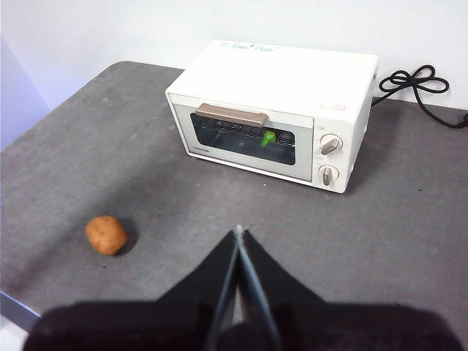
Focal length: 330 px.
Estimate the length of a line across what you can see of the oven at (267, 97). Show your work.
Actual span ≈ 26.4 cm
Edge pixels: (256, 171), (276, 46)
Apparent span = √((276 − 256)² + (171 − 46)²) = 127 px
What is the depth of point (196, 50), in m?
1.006
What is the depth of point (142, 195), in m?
0.728
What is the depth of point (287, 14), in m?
0.809
